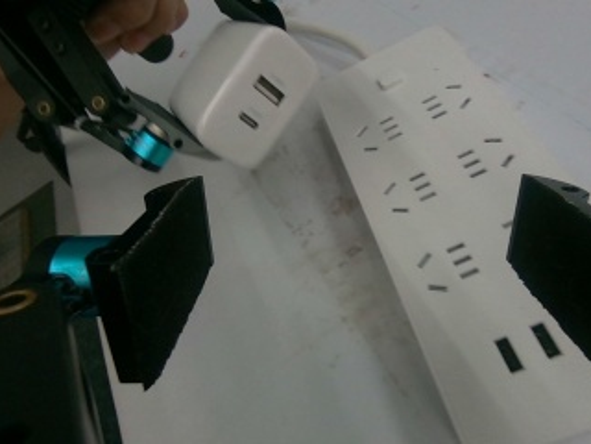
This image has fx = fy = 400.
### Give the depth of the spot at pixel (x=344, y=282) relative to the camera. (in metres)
0.213 m.

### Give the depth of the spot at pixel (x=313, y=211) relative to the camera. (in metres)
0.244 m.

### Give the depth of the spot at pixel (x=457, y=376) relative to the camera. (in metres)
0.144 m.

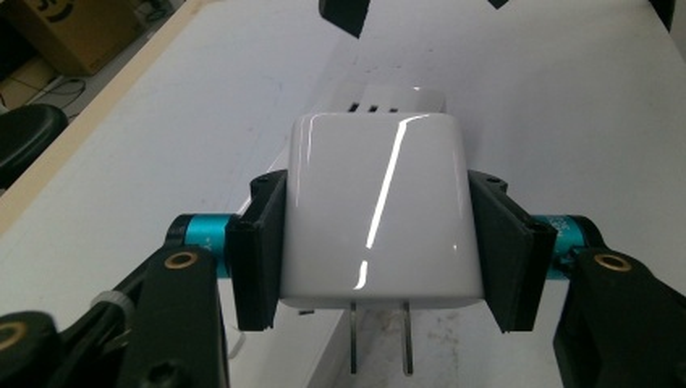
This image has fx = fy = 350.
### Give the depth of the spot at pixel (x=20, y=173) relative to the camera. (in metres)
0.864 m.

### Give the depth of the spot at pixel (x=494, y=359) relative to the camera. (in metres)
0.156 m.

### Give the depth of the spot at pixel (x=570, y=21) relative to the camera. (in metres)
0.284 m.

